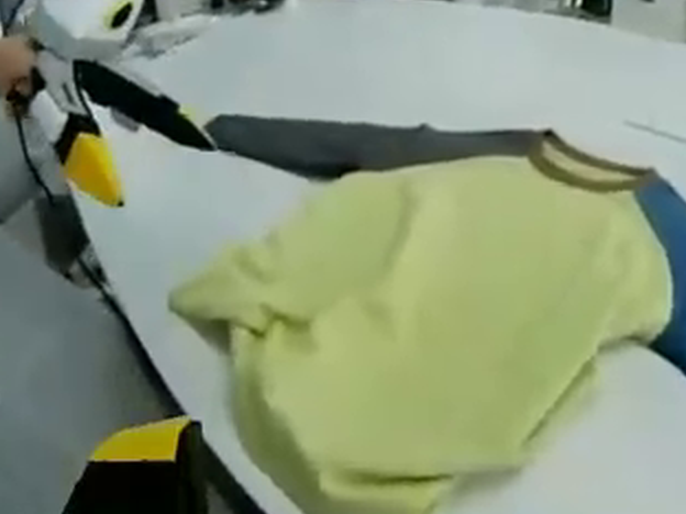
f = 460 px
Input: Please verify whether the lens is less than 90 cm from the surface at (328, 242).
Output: Yes
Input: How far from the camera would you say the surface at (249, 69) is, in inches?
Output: Depth: 34.9 in.
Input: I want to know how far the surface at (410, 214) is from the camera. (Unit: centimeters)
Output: About 39.2 cm from the camera.
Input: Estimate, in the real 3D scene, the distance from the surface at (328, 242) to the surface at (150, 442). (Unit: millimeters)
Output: roughly 290 mm
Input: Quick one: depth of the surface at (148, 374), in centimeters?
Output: Approximately 31.1 cm.
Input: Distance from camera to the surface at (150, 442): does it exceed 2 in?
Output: Yes
